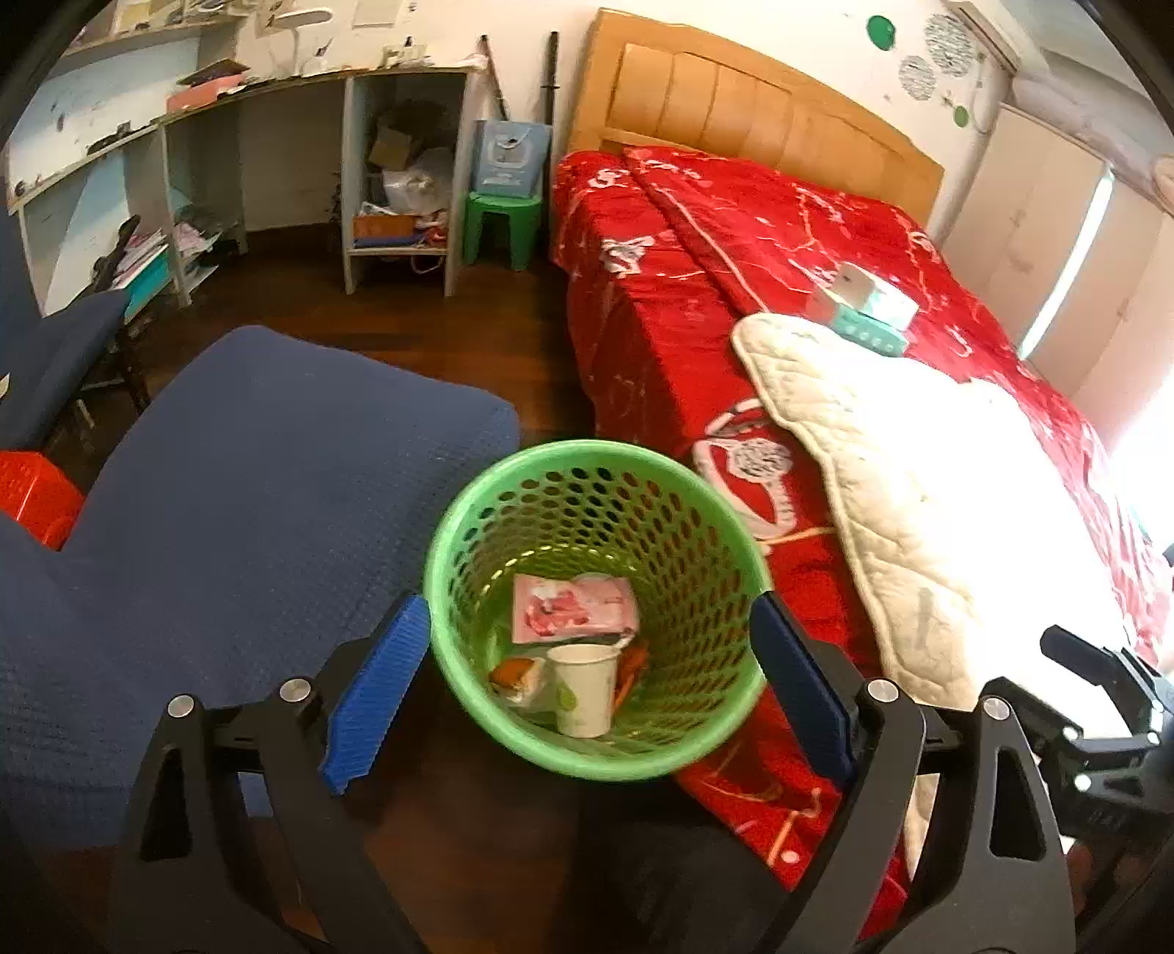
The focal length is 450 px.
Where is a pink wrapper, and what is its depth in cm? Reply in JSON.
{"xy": [552, 610], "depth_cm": 45.5}
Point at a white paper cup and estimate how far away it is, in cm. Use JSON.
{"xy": [585, 667], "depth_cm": 38.0}
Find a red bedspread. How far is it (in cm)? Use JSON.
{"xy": [670, 243], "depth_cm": 78.2}
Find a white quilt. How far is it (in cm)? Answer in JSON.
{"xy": [968, 548], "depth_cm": 28.6}
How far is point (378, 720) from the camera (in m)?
0.08
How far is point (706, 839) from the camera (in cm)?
26.4
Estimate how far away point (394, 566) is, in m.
0.30
